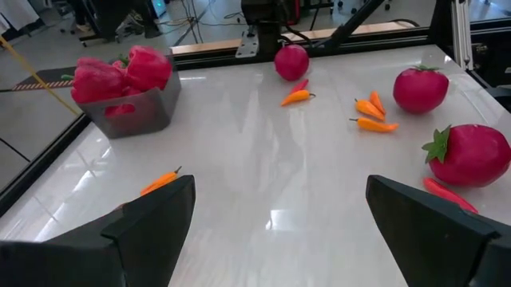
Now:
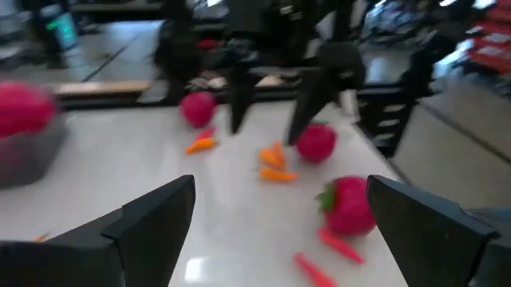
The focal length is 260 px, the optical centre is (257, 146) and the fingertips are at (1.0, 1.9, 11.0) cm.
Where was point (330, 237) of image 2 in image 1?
[439, 187]
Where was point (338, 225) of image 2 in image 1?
[449, 175]
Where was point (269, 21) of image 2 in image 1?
out of view
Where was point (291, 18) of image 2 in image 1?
out of view
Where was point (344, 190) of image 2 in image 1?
[461, 139]
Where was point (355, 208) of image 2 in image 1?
[474, 158]
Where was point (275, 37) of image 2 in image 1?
out of view
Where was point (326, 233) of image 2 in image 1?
[434, 183]
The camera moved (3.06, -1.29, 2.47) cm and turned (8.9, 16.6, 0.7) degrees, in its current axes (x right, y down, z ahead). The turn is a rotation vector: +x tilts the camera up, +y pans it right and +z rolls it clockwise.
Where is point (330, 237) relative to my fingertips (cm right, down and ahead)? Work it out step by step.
Same point in image 1: (439, 187)
Lens distortion: small, but the shift is too small to rely on once the turn is undone
Depth ≈ 29.8 cm
Right of the camera = (x − centre x) × depth ÷ focal length = (330 − 257) × 29.8 ÷ 260 = 8.4 cm
Down from the camera = (y − centre y) × depth ÷ focal length = (237 − 146) × 29.8 ÷ 260 = 10.4 cm
Offset = (right, down, depth) − fingertips = (8.4, 10.4, 29.8) − (1.0, 1.9, 11.0) = (7.4, 8.5, 18.8) cm
Between the fingers? no
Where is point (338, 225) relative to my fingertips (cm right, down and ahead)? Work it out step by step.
Same point in image 1: (449, 175)
Lens distortion: small, but the shift is too small to rely on once the turn is undone
Depth ≈ 29.2 cm
Right of the camera = (x − centre x) × depth ÷ focal length = (338 − 257) × 29.2 ÷ 260 = 9.1 cm
Down from the camera = (y − centre y) × depth ÷ focal length = (225 − 146) × 29.2 ÷ 260 = 8.9 cm
Offset = (right, down, depth) − fingertips = (9.1, 8.9, 29.2) − (1.0, 1.9, 11.0) = (8.1, 7.0, 18.2) cm
Between the fingers? no
